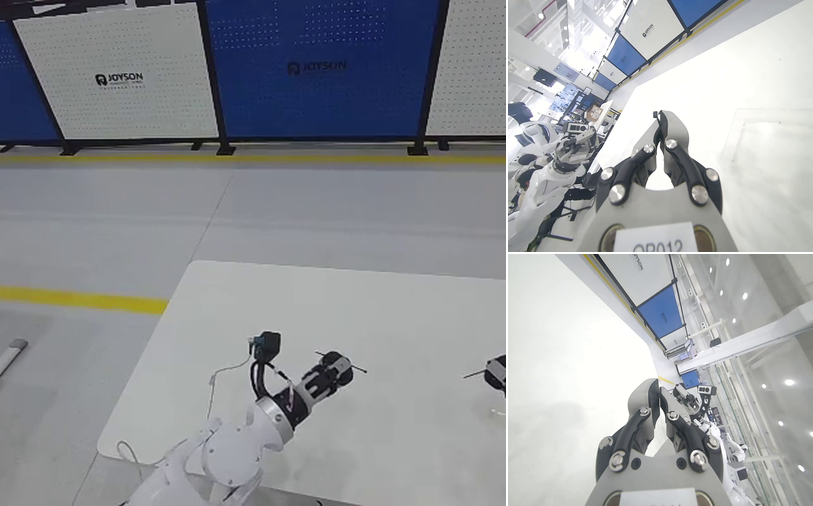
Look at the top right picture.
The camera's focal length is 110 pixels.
What's the camera depth reading for the point at (668, 182)?
A) 6.1 cm B) 25.7 cm C) 3.0 cm D) 12.5 cm

B

From the camera, how far is the point at (787, 57)?
A) 11.2 cm B) 36.5 cm C) 65.9 cm D) 20.2 cm

D

Farther one, the point at (719, 22) or the point at (538, 53)?
A) the point at (719, 22) B) the point at (538, 53)

B

Which object, the point at (706, 172) or the point at (566, 54), has more distance to the camera?
A) the point at (706, 172) B) the point at (566, 54)

B

Depth estimate for the point at (551, 190), please.
A) 31.4 cm B) 20.1 cm

A

need distance the point at (538, 53) to the point at (551, 190)
A) 318.9 cm B) 603.3 cm

B

